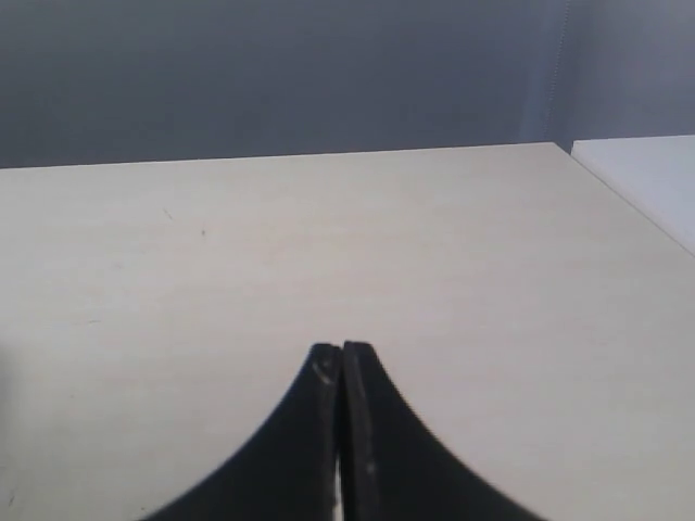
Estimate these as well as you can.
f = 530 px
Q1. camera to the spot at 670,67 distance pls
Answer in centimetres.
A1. That's 90.6 cm.

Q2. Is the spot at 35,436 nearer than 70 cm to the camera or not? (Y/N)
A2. Y.

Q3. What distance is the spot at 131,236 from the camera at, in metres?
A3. Maybe 0.487 m.

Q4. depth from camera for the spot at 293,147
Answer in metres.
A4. The spot at 293,147 sits about 0.931 m away.

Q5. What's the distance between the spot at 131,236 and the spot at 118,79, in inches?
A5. I'd say 17.8 in.

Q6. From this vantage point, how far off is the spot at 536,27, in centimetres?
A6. That's 85.6 cm.

